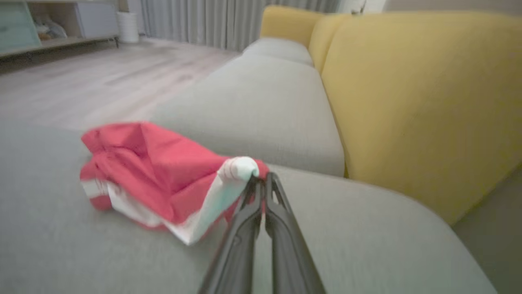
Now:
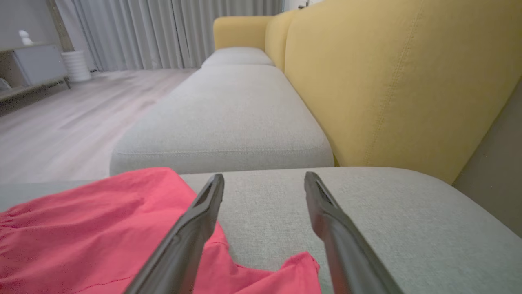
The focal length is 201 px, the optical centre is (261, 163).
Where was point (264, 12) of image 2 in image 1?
[317, 7]
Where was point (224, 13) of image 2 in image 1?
[277, 1]
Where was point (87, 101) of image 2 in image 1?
[131, 63]
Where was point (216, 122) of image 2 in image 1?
[244, 113]
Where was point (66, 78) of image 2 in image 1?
[116, 37]
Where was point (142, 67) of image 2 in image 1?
[186, 40]
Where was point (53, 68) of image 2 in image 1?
[107, 25]
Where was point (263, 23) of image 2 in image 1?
[312, 20]
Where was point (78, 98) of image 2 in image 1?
[124, 58]
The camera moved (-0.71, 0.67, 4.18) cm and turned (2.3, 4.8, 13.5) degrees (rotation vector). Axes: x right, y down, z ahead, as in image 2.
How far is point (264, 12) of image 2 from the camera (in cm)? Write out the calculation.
In image 1: (317, 7)
Lens distortion: small
With the camera's turn undone = (317, 7) rotated by (-2.3, -4.8, -13.5) degrees = (263, 15)
Disparity in y = 15 - 12 = 3 px, too small to triangulate
Depth ~ 282.8 cm
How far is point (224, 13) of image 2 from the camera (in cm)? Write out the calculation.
In image 1: (277, 1)
Lens distortion: small
With the camera's turn undone = (277, 1) rotated by (-2.3, -4.8, -13.5) degrees = (224, 16)
Disparity in y = 16 - 13 = 3 px, too small to triangulate
Depth ~ 280.1 cm
